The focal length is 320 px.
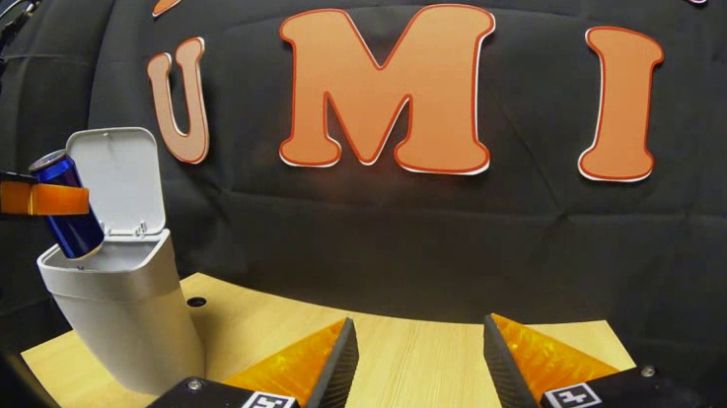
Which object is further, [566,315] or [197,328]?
[197,328]

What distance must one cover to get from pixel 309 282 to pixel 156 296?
13.22 inches

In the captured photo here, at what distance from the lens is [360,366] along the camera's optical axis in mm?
451

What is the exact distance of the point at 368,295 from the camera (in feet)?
1.92

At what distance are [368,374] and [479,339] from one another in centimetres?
21.5

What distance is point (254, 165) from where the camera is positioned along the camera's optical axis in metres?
0.55

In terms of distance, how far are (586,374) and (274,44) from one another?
1.961 ft

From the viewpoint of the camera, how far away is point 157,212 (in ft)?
1.44

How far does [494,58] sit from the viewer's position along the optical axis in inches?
14.48

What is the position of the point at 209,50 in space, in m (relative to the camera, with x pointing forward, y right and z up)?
(0.523, -0.332, 0.345)

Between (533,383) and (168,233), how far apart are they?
0.48 metres

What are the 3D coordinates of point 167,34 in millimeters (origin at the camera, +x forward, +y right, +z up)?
(556, -507, 447)

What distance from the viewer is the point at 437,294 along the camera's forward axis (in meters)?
0.53

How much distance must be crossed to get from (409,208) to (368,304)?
25.4 cm

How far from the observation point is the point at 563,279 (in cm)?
44.7

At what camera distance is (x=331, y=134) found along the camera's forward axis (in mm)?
473

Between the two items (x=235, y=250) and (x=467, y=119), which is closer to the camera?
(x=467, y=119)

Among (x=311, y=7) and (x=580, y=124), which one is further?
(x=311, y=7)

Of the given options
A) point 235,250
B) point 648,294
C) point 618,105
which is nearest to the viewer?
point 618,105

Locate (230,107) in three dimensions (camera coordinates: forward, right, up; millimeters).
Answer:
(535, -258, 198)

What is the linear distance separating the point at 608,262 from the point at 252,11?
0.84 m

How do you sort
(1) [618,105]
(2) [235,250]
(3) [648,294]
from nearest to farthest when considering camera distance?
1. (1) [618,105]
2. (3) [648,294]
3. (2) [235,250]

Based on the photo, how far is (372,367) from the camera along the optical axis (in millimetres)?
449
